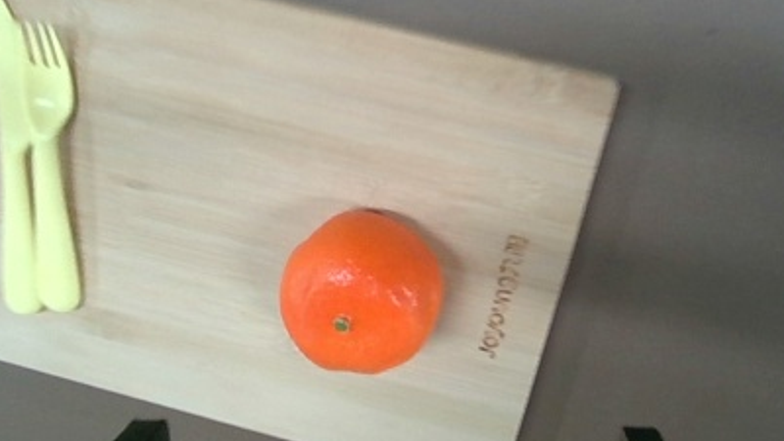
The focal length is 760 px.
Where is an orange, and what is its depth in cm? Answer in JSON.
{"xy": [361, 285], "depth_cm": 33.7}
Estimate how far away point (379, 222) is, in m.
0.36
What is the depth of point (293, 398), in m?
0.42
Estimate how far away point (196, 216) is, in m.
0.40
